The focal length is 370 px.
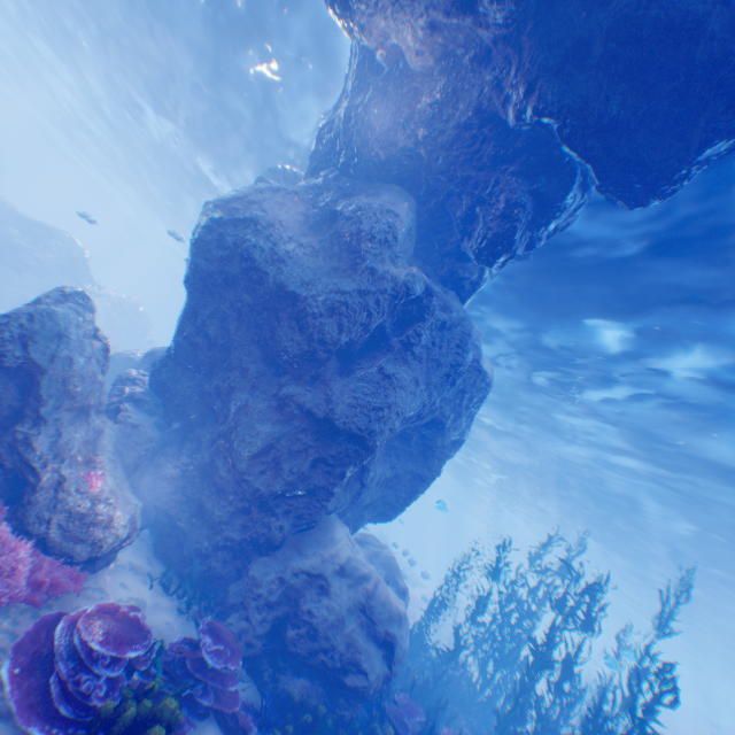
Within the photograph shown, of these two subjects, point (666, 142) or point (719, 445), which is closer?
point (666, 142)

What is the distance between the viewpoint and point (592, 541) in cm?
2825

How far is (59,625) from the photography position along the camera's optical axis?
15.2 feet

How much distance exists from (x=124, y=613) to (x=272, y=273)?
6.47 m

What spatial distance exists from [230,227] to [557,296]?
32.5ft

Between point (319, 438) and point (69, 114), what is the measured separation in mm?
42620

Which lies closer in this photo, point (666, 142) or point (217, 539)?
point (666, 142)

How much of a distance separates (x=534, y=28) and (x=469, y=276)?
16.7 ft

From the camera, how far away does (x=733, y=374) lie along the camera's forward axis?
32.4 feet

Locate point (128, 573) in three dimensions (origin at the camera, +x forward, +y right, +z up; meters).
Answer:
(7.34, -4.78, -4.12)

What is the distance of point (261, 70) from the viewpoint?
42.0ft

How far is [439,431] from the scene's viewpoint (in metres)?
11.3

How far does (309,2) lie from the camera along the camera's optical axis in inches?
382

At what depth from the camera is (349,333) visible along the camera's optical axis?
28.2 feet

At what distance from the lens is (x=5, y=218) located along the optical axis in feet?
74.6

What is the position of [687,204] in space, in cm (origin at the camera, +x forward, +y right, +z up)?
(764, 665, 338)

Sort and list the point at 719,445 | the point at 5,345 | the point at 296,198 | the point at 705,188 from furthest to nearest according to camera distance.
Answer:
the point at 719,445 > the point at 296,198 > the point at 705,188 > the point at 5,345

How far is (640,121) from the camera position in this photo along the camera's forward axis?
591cm

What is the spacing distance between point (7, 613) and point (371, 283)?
804 cm

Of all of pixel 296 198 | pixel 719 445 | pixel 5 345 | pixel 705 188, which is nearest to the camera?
pixel 5 345

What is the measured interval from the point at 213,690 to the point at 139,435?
5112 mm

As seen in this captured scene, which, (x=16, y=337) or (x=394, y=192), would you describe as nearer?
(x=16, y=337)

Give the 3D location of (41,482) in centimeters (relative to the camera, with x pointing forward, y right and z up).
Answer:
(576, -510, -181)
